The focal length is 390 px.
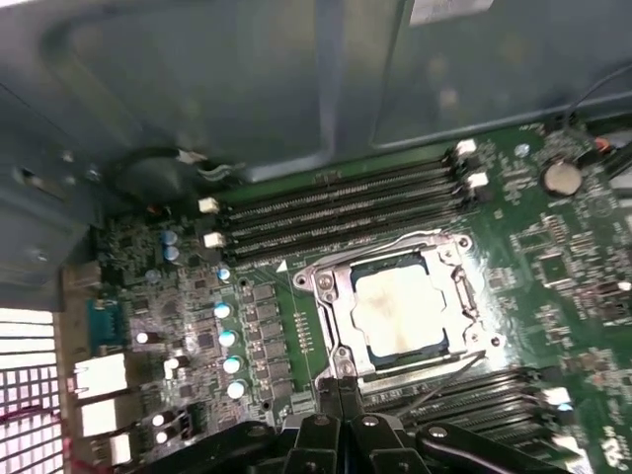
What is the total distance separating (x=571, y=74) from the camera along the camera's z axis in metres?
0.199

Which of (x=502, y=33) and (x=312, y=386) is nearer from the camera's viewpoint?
(x=502, y=33)

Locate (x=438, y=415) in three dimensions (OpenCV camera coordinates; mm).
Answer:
(64, 89, 198)

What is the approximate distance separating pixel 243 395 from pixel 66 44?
170mm

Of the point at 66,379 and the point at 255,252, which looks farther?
the point at 255,252

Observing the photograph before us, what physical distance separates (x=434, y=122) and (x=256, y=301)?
13.9cm

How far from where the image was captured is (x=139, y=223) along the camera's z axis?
230 millimetres

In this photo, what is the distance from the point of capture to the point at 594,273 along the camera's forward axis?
0.216m

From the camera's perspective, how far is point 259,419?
20.3 cm

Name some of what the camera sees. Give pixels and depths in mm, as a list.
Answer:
- socket (337, 285): 212 mm
- case wall (246, 89): 157 mm
- cpu (400, 309): 206 mm

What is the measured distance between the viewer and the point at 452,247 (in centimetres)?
21.7

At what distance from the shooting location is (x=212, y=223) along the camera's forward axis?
8.36 inches

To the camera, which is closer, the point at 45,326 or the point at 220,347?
the point at 45,326

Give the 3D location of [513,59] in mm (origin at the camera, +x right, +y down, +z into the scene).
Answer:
(89, -81, 174)

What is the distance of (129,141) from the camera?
170mm

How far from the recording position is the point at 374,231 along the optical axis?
0.223m

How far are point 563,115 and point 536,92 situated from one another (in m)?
0.033

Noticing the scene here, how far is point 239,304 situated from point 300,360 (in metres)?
0.045
